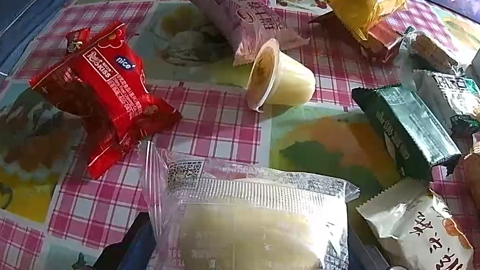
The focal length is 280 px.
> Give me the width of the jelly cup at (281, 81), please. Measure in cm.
4.3 cm
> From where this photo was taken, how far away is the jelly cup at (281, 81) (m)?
0.170 m
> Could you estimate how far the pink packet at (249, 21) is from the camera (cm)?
19.9 cm
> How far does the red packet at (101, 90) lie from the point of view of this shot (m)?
0.145 m
